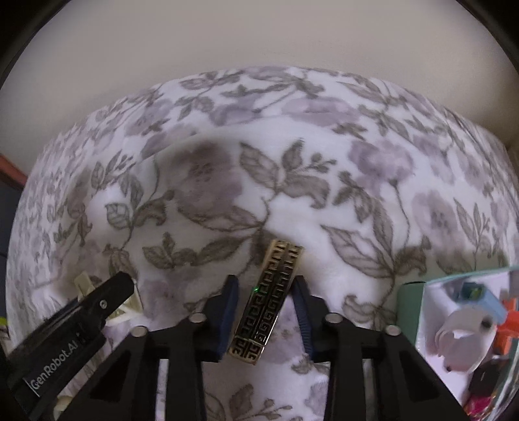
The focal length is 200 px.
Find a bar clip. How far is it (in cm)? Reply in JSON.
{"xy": [268, 303], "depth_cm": 11.3}
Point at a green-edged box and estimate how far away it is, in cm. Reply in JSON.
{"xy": [414, 311], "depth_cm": 8.9}
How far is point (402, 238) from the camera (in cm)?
12.6
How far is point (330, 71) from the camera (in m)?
0.192
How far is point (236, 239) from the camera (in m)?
0.139
